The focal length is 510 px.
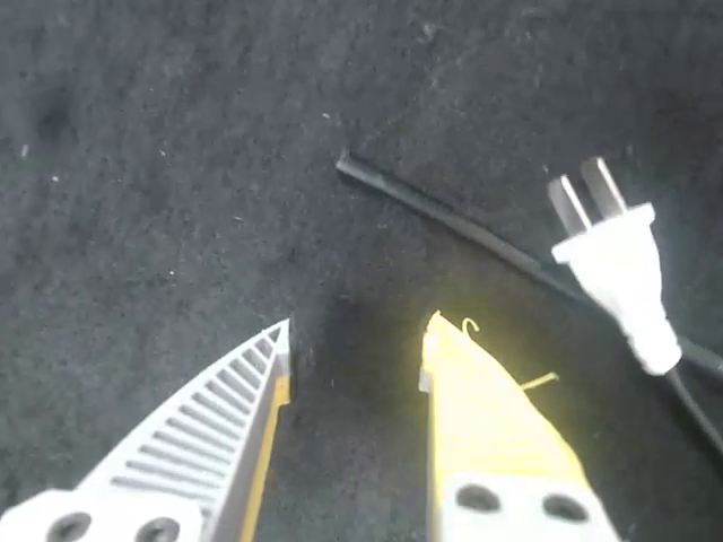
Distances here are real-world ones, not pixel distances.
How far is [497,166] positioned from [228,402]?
0.085 metres

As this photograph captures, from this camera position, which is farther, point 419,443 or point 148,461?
point 419,443

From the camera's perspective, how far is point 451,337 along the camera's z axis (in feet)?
0.357

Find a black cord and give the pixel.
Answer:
(452, 220)

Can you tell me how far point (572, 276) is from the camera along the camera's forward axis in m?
0.131

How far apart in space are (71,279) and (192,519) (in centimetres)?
9.2

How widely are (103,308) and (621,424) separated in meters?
0.140

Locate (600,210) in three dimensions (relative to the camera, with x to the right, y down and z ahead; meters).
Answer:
(0.063, -0.013, 0.129)

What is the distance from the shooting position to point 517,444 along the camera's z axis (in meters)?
0.078

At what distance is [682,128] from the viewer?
0.418ft

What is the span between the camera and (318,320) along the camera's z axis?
5.35 inches

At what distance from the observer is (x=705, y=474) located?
0.134m

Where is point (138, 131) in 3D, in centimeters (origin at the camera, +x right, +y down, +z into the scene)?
(-5.5, -3.4, 13.4)

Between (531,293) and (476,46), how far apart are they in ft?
0.209

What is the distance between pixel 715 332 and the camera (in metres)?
0.131

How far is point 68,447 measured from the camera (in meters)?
0.142

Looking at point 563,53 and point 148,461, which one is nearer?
point 148,461
